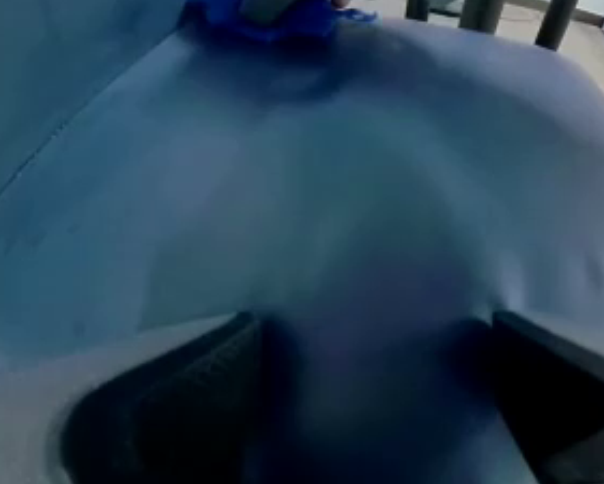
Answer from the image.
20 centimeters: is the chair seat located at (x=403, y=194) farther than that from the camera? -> no
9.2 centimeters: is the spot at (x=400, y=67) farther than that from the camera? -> yes
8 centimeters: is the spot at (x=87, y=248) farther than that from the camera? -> yes
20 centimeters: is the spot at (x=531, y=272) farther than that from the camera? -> no
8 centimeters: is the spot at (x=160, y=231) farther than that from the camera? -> yes
